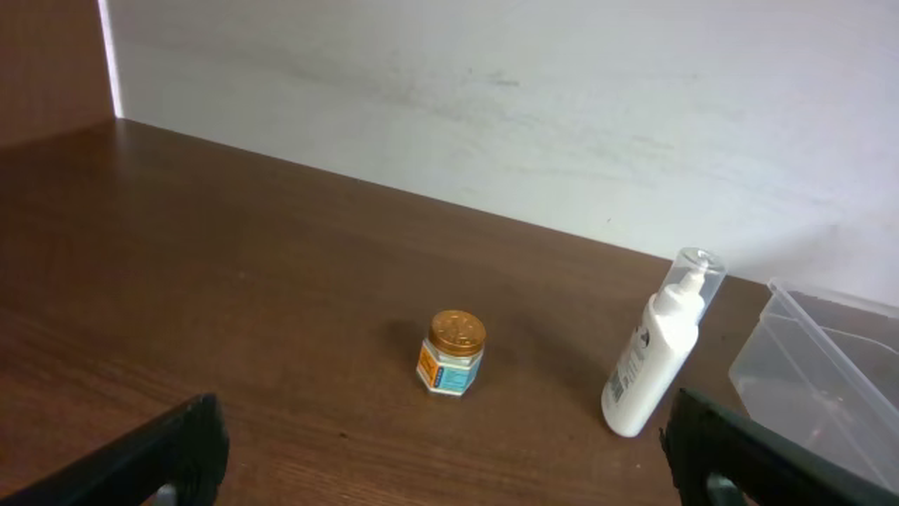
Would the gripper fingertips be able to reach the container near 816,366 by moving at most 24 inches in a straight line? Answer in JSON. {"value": true}
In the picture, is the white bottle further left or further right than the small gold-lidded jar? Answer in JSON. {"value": "right"}
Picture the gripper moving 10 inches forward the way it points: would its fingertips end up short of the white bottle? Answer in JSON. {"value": false}
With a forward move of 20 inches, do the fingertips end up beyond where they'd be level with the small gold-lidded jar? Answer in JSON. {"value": true}
